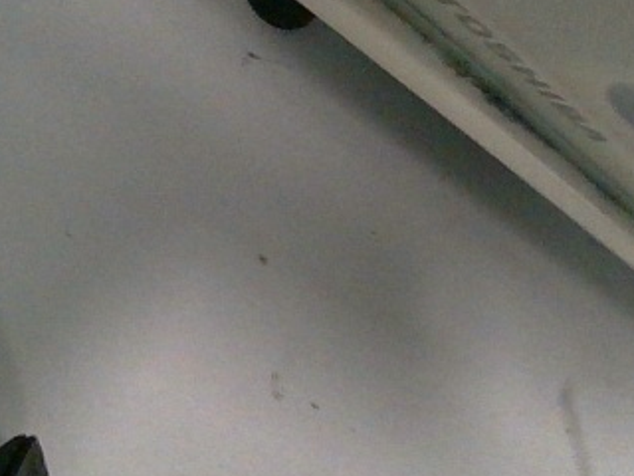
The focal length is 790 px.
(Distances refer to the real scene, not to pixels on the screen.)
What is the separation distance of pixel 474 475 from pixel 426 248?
0.050 meters

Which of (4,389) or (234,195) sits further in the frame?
(234,195)

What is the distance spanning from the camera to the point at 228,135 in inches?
6.01

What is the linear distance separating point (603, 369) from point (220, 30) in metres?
0.132

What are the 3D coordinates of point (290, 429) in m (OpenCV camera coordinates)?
(-0.005, 0.034, 0.141)

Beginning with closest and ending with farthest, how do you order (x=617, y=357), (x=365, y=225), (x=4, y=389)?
(x=4, y=389) < (x=365, y=225) < (x=617, y=357)

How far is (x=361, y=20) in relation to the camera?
0.137 m

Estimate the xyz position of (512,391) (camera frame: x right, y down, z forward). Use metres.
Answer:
(0.045, 0.036, 0.185)

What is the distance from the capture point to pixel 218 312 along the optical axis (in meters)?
0.138

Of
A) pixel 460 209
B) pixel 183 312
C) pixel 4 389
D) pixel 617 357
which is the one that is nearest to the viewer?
pixel 4 389

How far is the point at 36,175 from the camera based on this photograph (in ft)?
0.406

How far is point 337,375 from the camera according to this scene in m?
0.152

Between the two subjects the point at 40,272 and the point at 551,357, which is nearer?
the point at 40,272

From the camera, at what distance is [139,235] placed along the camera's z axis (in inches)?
5.22

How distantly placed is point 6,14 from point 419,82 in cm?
7.2

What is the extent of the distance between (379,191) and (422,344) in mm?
34

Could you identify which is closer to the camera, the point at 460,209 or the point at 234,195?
the point at 234,195

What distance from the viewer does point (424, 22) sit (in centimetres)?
13.9

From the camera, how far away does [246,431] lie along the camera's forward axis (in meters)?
0.135

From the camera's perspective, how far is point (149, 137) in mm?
140

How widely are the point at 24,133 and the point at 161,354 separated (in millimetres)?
42

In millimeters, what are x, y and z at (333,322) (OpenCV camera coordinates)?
(3, 17, 155)

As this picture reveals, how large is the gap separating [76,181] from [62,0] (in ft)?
0.111
